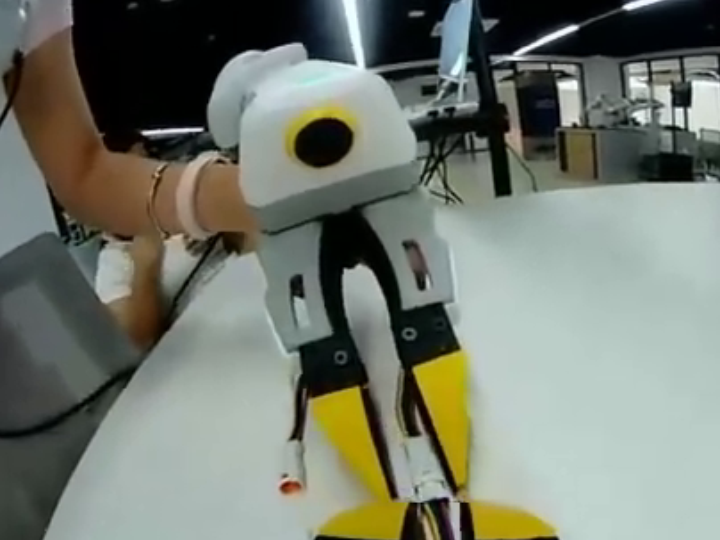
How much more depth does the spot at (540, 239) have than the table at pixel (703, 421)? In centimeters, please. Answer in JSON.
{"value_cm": 25.0}
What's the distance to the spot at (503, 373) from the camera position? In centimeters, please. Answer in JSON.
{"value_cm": 17.9}
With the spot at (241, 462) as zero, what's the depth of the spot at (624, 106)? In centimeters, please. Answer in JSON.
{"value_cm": 376.1}
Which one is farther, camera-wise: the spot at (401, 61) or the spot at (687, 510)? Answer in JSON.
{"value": "spot at (401, 61)"}
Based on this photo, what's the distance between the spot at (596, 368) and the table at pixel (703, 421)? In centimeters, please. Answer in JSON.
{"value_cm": 6.6}
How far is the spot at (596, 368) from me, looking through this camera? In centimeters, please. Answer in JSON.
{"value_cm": 16.0}
